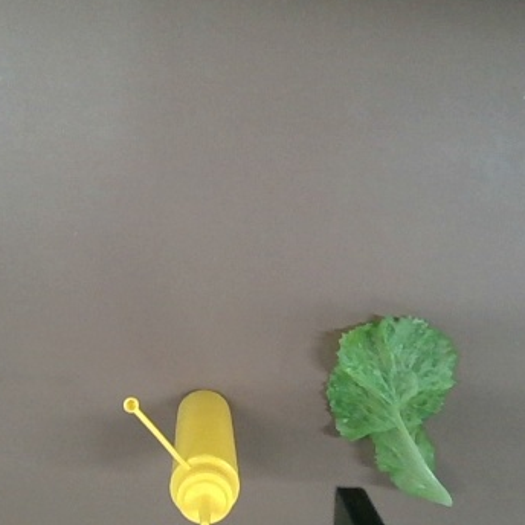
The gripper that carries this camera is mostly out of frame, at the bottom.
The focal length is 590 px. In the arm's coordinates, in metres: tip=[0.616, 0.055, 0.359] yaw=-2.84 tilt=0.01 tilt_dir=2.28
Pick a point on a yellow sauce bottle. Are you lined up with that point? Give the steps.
Yellow sauce bottle: pixel (206, 484)
Going straight down, the gripper lands at: (187, 302)
Error right in the picture ≈ 0.013 m
Error up in the picture ≈ -0.098 m
Picture right, in the arm's axes = (cos(yaw), sin(yaw)) = (cos(-2.84), sin(-2.84)) = (-0.955, -0.297)
Picture up, in the arm's axes = (-sin(yaw), cos(yaw)) = (0.297, -0.955)
Move = error right × picture right + error up × picture up = 0.013 × (-0.955, -0.297) + (-0.098) × (0.297, -0.955) = (-0.042, 0.090) m
Target = tip + move = (0.616, 0.055) + (-0.042, 0.090) = (0.574, 0.145) m
Distance to move = √((-0.042)² + 0.090²) = 0.099 m
Lined up (within 0.02 m)? 0.099 ≥ 0.02, so no
